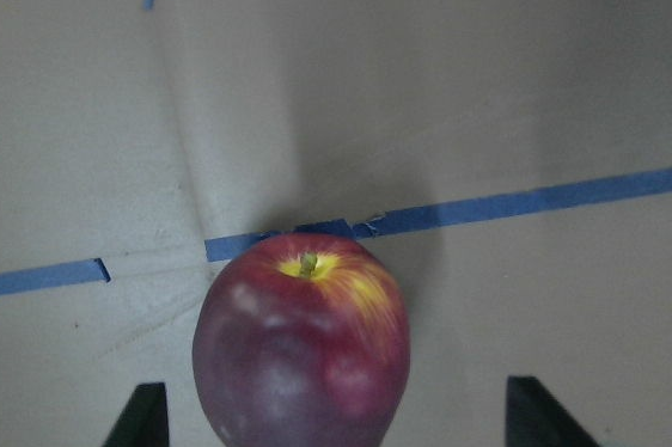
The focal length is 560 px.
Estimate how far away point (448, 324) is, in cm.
23.4
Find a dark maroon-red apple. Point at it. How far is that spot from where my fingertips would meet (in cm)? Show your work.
Where the fingertips would meet: pixel (332, 391), depth ≈ 16.0 cm
Dark maroon-red apple: pixel (301, 337), depth ≈ 17.1 cm
Ahead = object depth - fingertip depth = 17.1 - 16.0 = 1.1 cm
Right of the fingertips ≈ -0.9 cm
Down from the fingertips ≈ -1.3 cm
Straight-line distance = √(ahead² + right² + down²) = √(1.1² + (-0.9)² + (-1.3)²) = 1.9 cm
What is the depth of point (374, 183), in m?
0.22
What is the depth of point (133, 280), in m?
0.24
